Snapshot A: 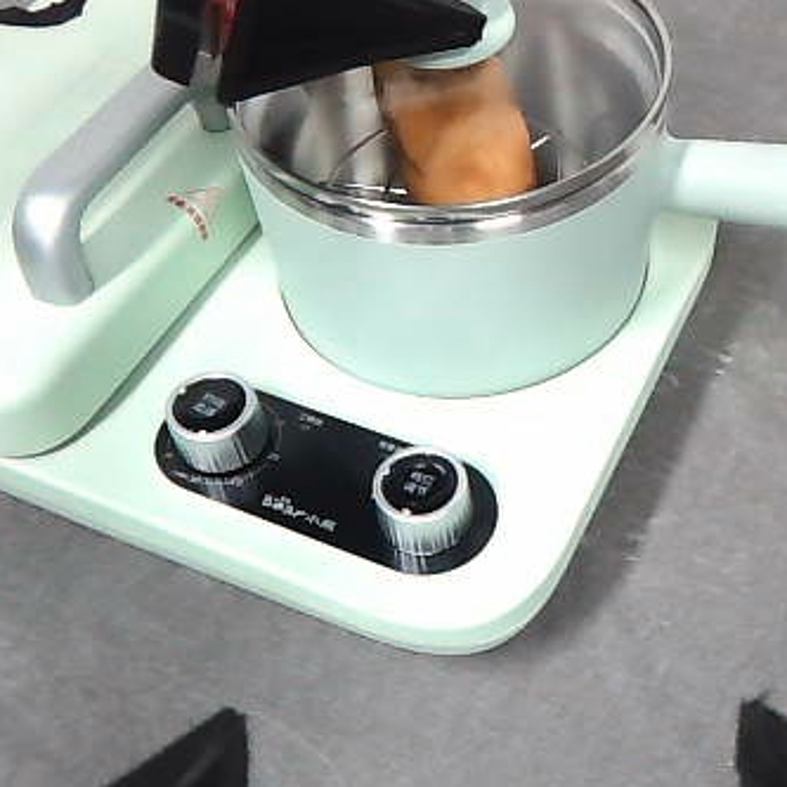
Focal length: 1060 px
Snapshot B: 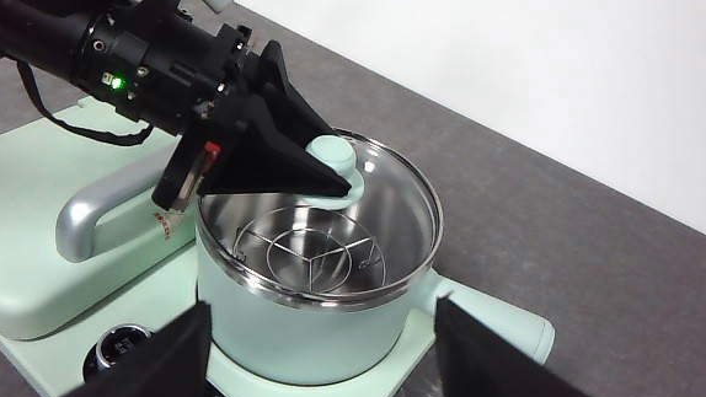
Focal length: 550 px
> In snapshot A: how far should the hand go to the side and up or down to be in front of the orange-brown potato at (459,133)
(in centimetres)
Left 1.1 cm / up 5.2 cm
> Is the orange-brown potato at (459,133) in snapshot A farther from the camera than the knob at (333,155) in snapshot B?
Yes
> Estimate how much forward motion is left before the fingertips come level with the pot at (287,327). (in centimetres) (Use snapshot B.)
16.0 cm
